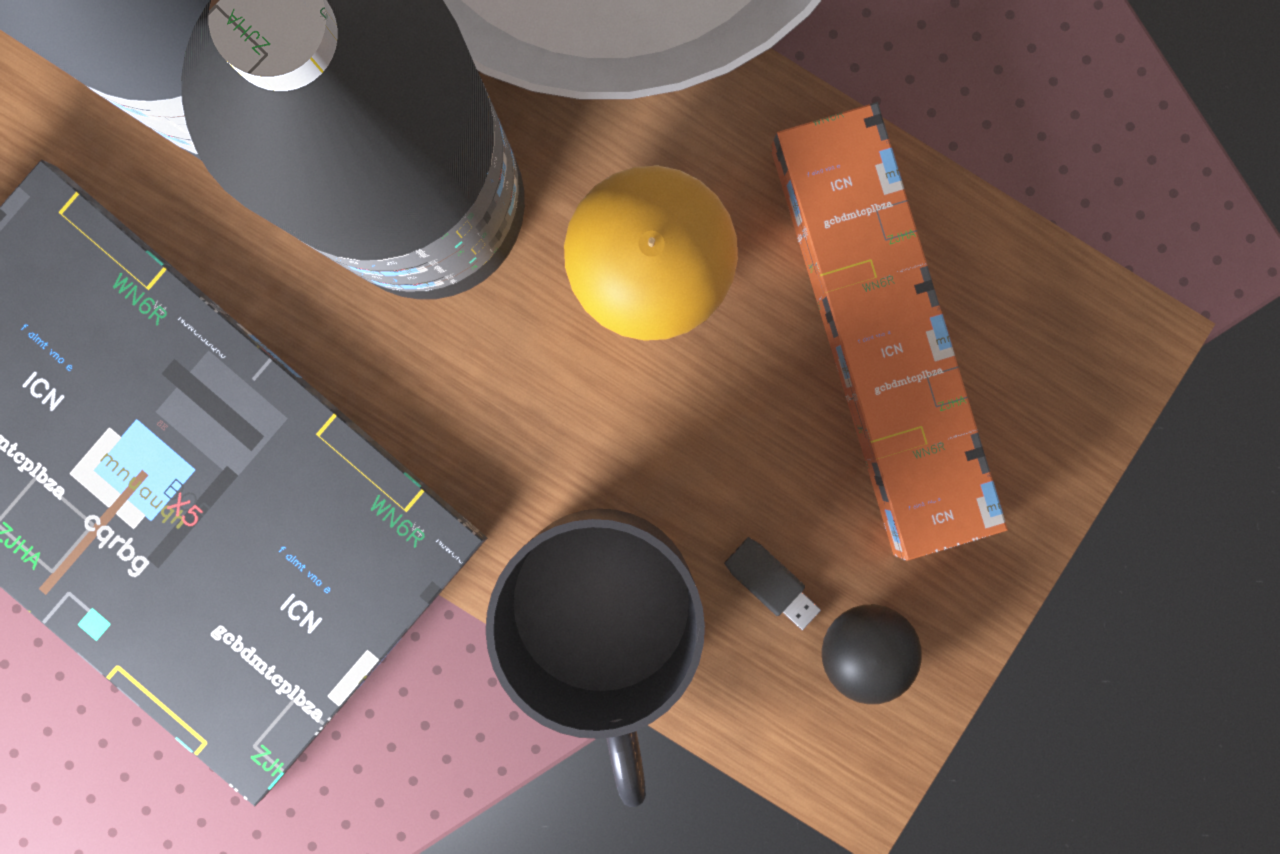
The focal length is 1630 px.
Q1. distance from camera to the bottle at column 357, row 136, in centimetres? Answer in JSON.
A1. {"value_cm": 46.1}

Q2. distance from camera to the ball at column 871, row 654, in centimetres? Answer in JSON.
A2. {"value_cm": 68.2}

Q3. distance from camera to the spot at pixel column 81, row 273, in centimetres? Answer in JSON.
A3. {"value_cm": 70.6}

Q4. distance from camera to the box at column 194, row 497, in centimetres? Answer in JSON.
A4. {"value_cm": 70.5}

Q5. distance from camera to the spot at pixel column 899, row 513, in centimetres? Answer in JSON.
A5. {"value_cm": 68.8}

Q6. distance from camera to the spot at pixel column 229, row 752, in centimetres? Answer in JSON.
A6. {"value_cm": 70.3}

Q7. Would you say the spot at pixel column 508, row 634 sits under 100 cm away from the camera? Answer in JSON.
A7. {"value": true}

